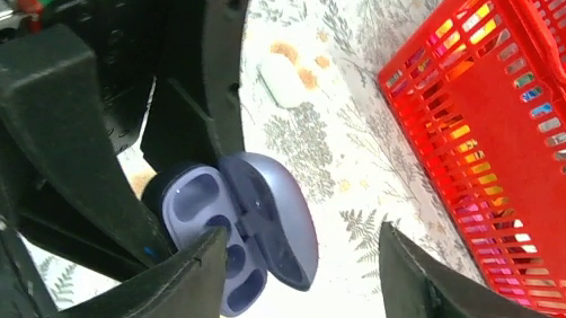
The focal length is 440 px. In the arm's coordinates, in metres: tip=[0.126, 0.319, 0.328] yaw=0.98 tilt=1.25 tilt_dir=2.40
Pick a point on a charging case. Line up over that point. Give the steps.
Charging case: at (253, 197)
Spot straight below the gripper: (293, 241)
Gap right in the picture ≈ -0.014 m
Gap up in the picture ≈ 0.014 m
Picture right, in the arm's axes = (cos(yaw), sin(yaw)) = (cos(0.98), sin(0.98)) = (0.557, 0.830)
Picture up, in the arm's axes = (-sin(yaw), cos(yaw)) = (-0.830, 0.557)
Move = gap right × picture right + gap up × picture up = -0.014 × (0.557, 0.830) + 0.014 × (-0.830, 0.557) = (-0.019, -0.004) m
Goal = tip + move = (0.126, 0.319) + (-0.019, -0.004) = (0.107, 0.315) m
Length of the move = √((-0.019)² + (-0.004)²) = 0.019 m
Already lined up (within 0.02 m)? 0.019 < 0.02, so yes
